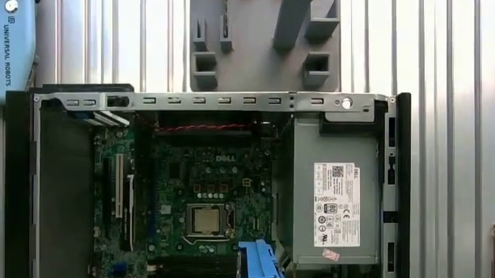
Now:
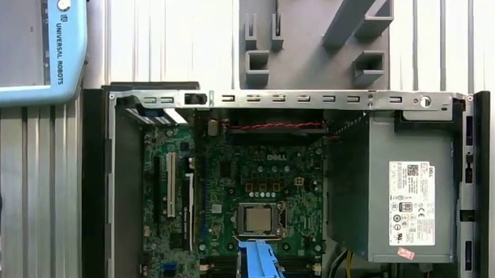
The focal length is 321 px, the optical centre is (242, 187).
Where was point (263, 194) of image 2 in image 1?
[211, 195]
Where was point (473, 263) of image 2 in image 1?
[395, 265]
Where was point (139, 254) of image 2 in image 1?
[89, 254]
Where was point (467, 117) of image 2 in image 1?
[390, 119]
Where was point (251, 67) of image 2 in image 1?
[199, 68]
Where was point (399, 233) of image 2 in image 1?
[324, 234]
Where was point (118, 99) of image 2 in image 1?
[45, 102]
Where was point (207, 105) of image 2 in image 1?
[129, 107]
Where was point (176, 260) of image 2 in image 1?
[126, 261]
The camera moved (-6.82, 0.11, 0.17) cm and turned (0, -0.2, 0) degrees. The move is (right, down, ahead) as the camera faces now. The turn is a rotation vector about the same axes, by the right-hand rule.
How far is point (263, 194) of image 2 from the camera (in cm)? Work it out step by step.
Same point in image 1: (211, 195)
Lens distortion: small
With the camera's turn undone = (211, 195) rotated by (0, 0.2, 0) degrees = (212, 195)
Parallax in x = 212 - 263 = -51 px
Pixels from centre = 212 - 242 = -30 px
Depth = (focal length * move right - pixels from centre * move ahead) / parallax = (321 * (-6.82) - (-30) * 0.17) / (-51) = (-2189.22 - (-5.1)) / (-51) = -2184.12 / (-51) = 42.8 cm
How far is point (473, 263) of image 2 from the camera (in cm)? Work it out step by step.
Same point in image 1: (395, 265)
Lens distortion: small
With the camera's turn undone = (395, 265) rotated by (0, 0.2, 0) degrees = (396, 265)
Parallax in x = 396 - 473 = -77 px
Pixels from centre = 396 - 242 = 154 px
Depth = (focal length * move right - pixels from centre * move ahead) / parallax = (321 * (-6.82) - 154 * 0.17) / (-77) = (-2189.22 - 26.18) / (-77) = -2215.4 / (-77) = 28.8 cm
